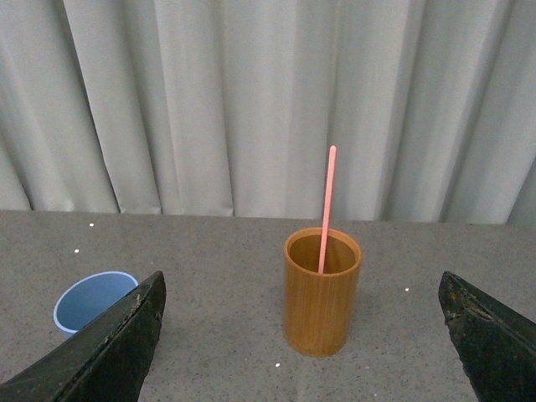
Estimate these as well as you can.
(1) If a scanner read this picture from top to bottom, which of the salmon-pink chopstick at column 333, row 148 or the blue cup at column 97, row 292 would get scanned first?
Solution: the salmon-pink chopstick
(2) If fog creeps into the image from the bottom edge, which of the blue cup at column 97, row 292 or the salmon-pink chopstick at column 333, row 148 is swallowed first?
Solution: the blue cup
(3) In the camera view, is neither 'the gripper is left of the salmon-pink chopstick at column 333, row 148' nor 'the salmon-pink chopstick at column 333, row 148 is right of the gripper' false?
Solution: yes
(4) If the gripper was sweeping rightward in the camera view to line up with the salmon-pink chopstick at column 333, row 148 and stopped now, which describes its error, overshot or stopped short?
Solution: stopped short
